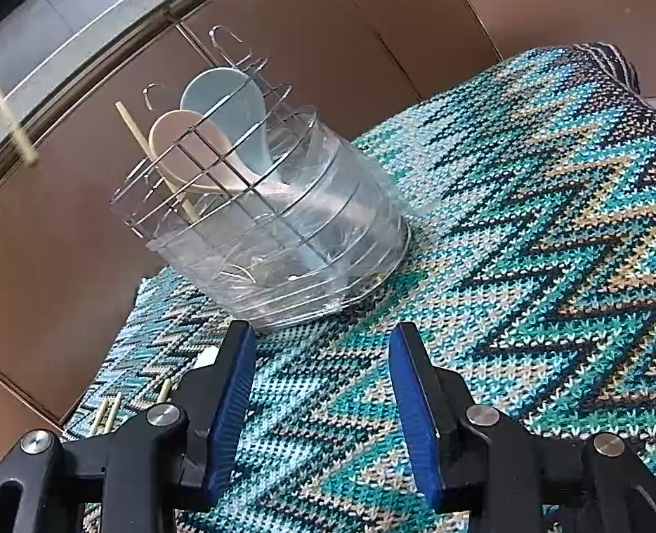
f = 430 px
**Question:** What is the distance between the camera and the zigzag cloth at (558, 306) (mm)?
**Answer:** Roughly 157 mm.

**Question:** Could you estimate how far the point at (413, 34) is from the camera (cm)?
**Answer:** Roughly 77 cm.

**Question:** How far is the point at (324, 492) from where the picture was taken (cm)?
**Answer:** Roughly 17 cm.

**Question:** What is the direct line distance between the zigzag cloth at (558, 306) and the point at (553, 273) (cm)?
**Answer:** Roughly 2 cm.

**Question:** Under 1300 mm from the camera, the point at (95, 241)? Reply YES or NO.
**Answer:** YES.

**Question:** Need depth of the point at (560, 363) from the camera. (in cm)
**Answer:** Roughly 14 cm.

